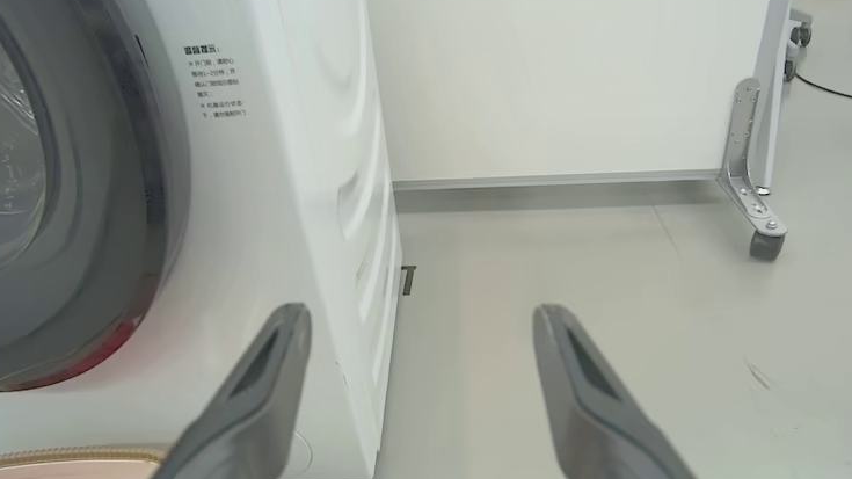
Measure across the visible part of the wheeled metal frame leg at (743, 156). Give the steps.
Real size ≈ 25.4 cm
Opposite edges: (733, 98), (761, 259)
Size in the image = sqrt((761 - 733)^2 + (259 - 98)^2) = 163 px
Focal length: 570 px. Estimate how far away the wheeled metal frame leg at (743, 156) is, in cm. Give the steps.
Distance from the camera = focal length * real size / size in the image = 570 * 25.4 / 163 = 88.8 cm
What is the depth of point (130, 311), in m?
0.398
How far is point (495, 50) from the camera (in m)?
0.877
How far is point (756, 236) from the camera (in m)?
0.840
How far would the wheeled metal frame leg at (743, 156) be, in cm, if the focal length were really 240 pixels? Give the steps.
Distance from the camera = focal length * real size / size in the image = 240 * 25.4 / 163 = 37.4 cm
